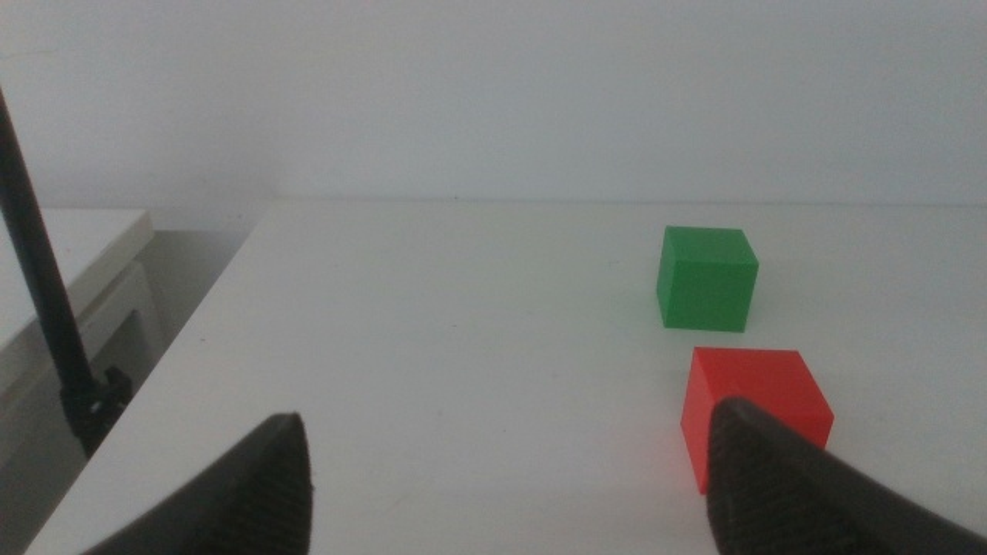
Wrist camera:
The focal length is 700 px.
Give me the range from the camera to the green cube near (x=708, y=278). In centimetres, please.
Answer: 44 centimetres
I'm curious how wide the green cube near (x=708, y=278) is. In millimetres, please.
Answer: 60 millimetres
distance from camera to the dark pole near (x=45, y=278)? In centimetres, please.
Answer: 43 centimetres
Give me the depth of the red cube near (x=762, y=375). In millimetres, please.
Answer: 324 millimetres
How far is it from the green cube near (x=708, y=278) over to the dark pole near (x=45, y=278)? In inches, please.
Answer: 16 inches
